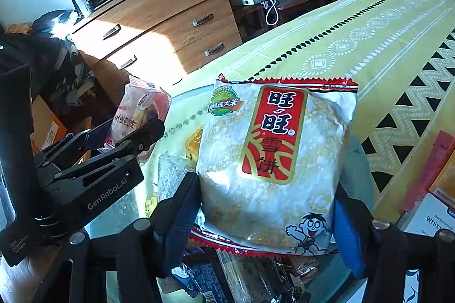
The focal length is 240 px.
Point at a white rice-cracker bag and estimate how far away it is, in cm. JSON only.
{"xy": [274, 165], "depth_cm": 9.9}
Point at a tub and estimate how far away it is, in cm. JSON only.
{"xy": [185, 100], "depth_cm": 37.4}
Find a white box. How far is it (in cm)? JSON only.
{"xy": [440, 219], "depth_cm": 15.0}
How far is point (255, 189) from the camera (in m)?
0.099
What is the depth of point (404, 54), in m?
0.509
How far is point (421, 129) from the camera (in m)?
0.362
